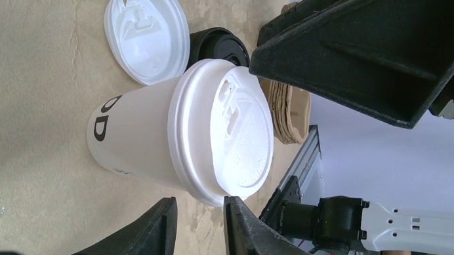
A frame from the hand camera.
If something moved straight from the lens to each object at the same pace, which trip, to the white-lidded paper cup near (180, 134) or the black lid near (214, 43), would be quicker? Answer: the white-lidded paper cup
Is the claim 'the white lid near (145, 22) is nearer the camera than the white-lidded paper cup' true? Answer: no
If this picture were projected onto a screen, which side would the white lid near (145, 22) be on for the audience in front: right or left? Answer: left
To measure how far the white lid near (145, 22) is from the gripper, holding the tape's zero end at the gripper, which way would the tape run as seen from the camera, left or right? Answer: left
